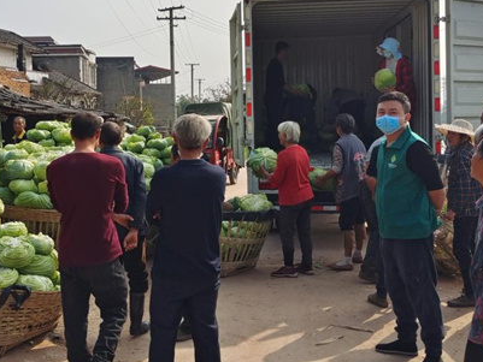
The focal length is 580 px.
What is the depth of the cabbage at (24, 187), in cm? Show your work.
Edges: (8, 188), (36, 184)
Real size: about 31.1 cm
Size in the image = sqrt((36 - 8)^2 + (188 - 184)^2) = 28 px
Depth = focal length * real size / size in the image = 580 * 31.1 / 28 = 644.2 cm
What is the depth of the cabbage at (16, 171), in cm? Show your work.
Edges: (1, 170), (34, 168)
Real size: about 37.0 cm
Size in the image = sqrt((34 - 1)^2 + (170 - 168)^2) = 33 px
Depth = focal length * real size / size in the image = 580 * 37.0 / 33 = 650.3 cm
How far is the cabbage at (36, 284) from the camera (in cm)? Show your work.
Edges: (16, 284), (57, 287)
Real size: about 32.8 cm
Size in the image = sqrt((57 - 16)^2 + (287 - 284)^2) = 41 px
Depth = focal length * real size / size in the image = 580 * 32.8 / 41 = 464.0 cm
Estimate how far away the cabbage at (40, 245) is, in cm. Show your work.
Edges: (26, 240), (53, 240)
Real size: about 23.3 cm
Size in the image = 53 - 26 = 27 px
Depth = focal length * real size / size in the image = 580 * 23.3 / 27 = 500.5 cm
